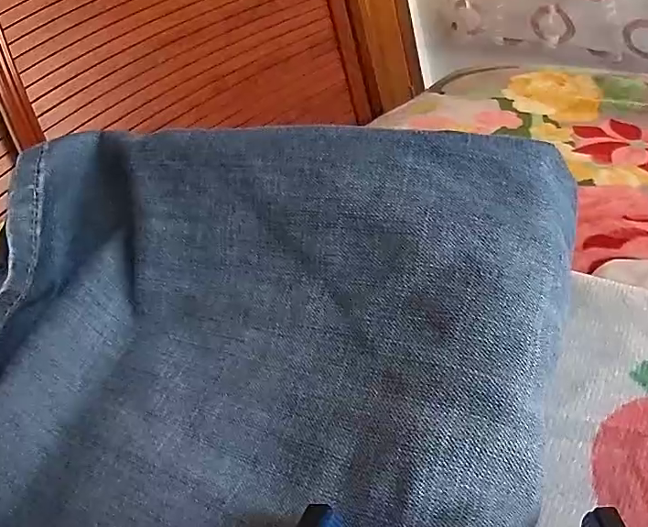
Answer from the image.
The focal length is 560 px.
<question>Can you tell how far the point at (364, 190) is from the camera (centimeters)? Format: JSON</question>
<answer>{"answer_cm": 15.3}</answer>
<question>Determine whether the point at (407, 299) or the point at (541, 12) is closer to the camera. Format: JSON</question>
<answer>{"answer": "point at (407, 299)"}</answer>
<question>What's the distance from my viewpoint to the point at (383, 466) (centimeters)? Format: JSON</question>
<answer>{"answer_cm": 12.0}</answer>
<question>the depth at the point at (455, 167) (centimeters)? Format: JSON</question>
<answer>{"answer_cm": 14.5}</answer>
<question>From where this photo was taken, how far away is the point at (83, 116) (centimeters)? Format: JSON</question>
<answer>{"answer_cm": 78.7}</answer>
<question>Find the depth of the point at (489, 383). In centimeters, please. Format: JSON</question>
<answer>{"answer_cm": 12.3}</answer>
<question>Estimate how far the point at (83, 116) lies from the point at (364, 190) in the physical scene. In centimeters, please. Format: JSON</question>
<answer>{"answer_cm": 77.0}</answer>
